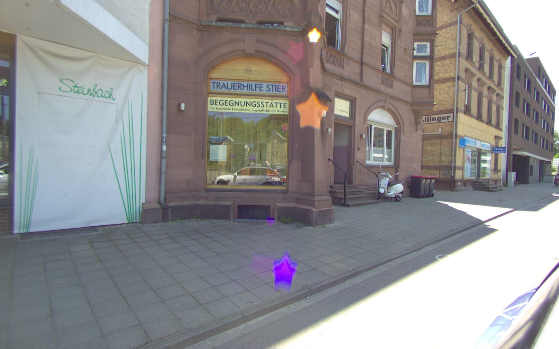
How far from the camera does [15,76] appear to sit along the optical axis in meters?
4.85

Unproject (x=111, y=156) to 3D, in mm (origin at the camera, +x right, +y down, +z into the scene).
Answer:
(-3315, -279, 5844)

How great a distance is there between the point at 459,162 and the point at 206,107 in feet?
62.4

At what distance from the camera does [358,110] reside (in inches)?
451

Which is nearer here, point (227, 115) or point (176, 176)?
point (176, 176)

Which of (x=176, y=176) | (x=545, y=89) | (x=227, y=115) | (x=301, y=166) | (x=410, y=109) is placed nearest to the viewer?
(x=176, y=176)

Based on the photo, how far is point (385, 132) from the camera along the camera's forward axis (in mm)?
13471

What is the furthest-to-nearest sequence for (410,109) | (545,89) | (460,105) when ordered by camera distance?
(545,89) → (460,105) → (410,109)

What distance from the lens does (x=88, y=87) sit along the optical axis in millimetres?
5525

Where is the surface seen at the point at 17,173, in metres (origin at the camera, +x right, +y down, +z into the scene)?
(-4.38, 0.04, 4.90)

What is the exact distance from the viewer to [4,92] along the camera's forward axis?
4819 mm

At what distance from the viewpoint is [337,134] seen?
12021 millimetres

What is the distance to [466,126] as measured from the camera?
20.4 m

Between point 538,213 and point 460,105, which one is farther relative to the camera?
point 460,105

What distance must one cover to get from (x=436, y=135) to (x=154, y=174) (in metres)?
20.0

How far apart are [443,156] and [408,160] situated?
7.73 m

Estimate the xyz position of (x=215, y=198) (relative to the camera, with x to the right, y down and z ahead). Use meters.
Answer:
(-1.47, 0.64, 7.04)

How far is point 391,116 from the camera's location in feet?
44.4

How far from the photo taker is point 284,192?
7.39 m

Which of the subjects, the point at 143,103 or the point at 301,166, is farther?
the point at 301,166

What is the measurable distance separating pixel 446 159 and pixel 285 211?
17.5 metres

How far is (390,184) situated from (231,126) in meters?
7.37

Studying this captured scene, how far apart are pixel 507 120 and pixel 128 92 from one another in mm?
35544
